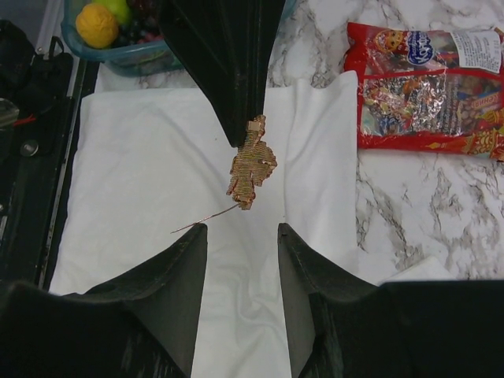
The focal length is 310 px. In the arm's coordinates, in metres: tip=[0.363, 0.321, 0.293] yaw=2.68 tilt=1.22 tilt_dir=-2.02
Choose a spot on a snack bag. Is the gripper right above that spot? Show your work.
Snack bag: at (429, 87)
Where the gripper would land: (259, 275)
Offset right in the image ≈ 0.239 m
Offset up in the image ≈ 0.242 m
Image right, in the arm's axes = (cos(yaw), sin(yaw)) = (cos(2.68), sin(2.68)) = (-0.895, 0.445)
Image up, in the arm's axes = (-sin(yaw), cos(yaw)) = (-0.445, -0.895)
Move = offset right × image right + offset up × image up = 0.239 × (-0.895, 0.445) + 0.242 × (-0.445, -0.895) = (-0.322, -0.110) m
New position = tip + move = (0.363, 0.321) + (-0.322, -0.110) = (0.041, 0.211) m
Length of the move = √((-0.322)² + (-0.110)²) = 0.340 m
Lined up (within 0.02 m)? 0.340 ≥ 0.02, so no
